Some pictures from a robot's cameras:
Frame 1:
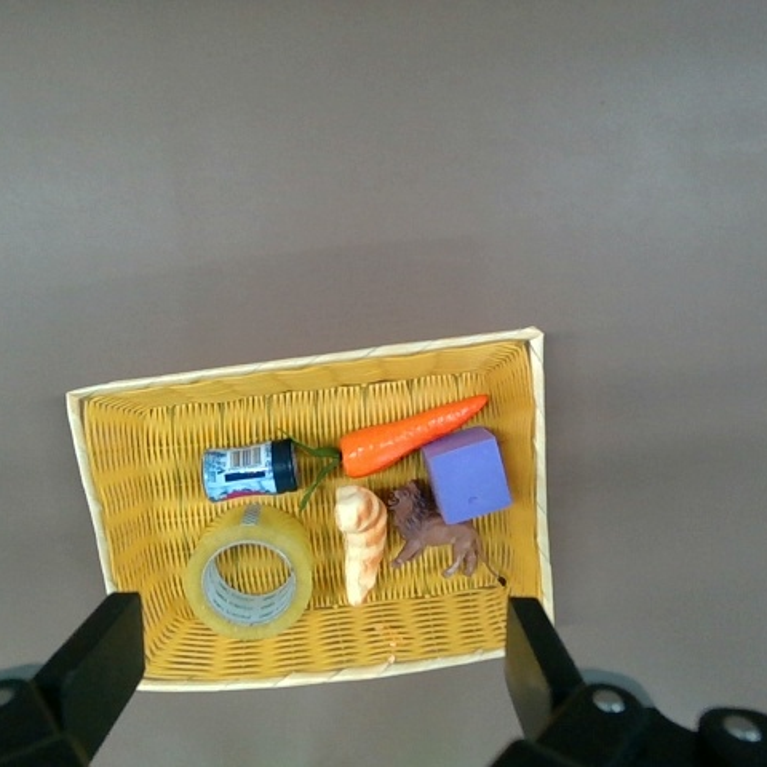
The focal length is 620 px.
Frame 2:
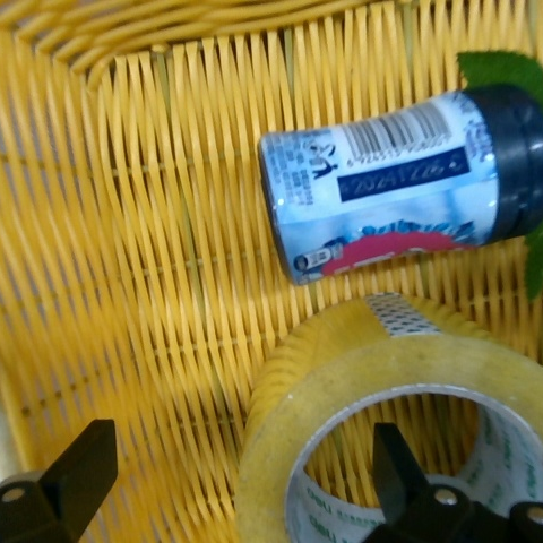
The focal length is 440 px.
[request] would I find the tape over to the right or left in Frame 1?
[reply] left
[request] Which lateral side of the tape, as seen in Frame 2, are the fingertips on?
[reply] left
